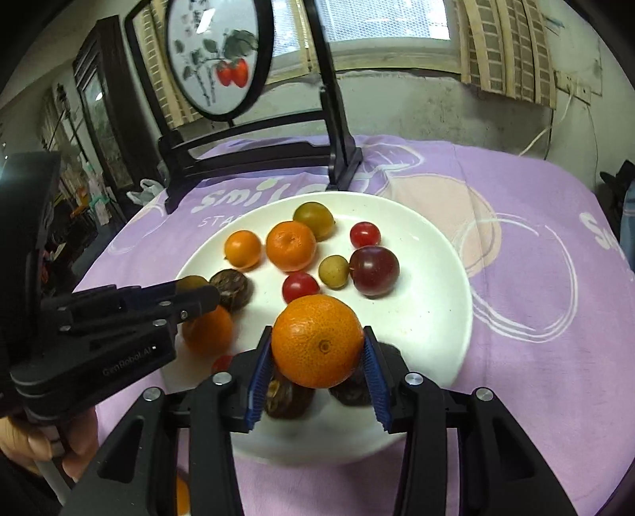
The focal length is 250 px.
Q1. Not the length, the width: how wide is the orange?
A1. 4.0 cm.

